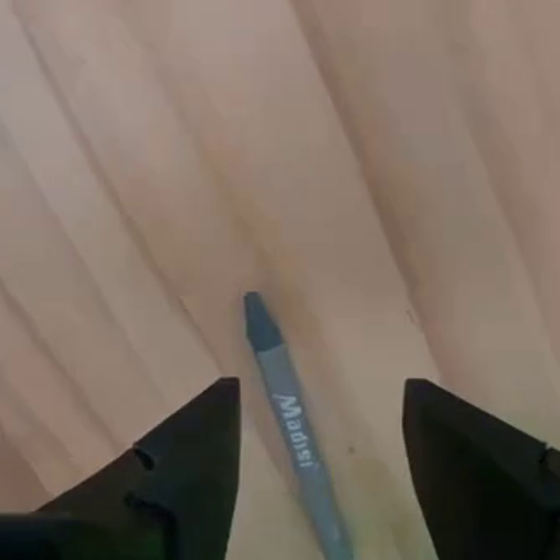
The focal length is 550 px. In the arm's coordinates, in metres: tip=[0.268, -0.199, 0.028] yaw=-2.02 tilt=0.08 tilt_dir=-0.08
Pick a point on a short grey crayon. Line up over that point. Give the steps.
Short grey crayon: pixel (296, 436)
Going straight down, the gripper lands at: (320, 343)
Error right in the image: about -0.005 m
Error up in the image: about -0.026 m
Image right, in the arm's axes = (cos(yaw), sin(yaw)) = (cos(-2.02), sin(-2.02)) = (-0.434, -0.901)
Image up, in the arm's axes = (-sin(yaw), cos(yaw)) = (0.901, -0.434)
Move = error right * image right + error up * image up = -0.005 * (-0.434, -0.901) + (-0.026) * (0.901, -0.434) = (-0.021, 0.016) m
New position = tip + move = (0.268, -0.199) + (-0.021, 0.016) = (0.247, -0.183) m
Length of the move = sqrt((-0.021)^2 + 0.016^2) = 0.026 m
Lined up already (within 0.02 m)? 0.026 >= 0.02, so no
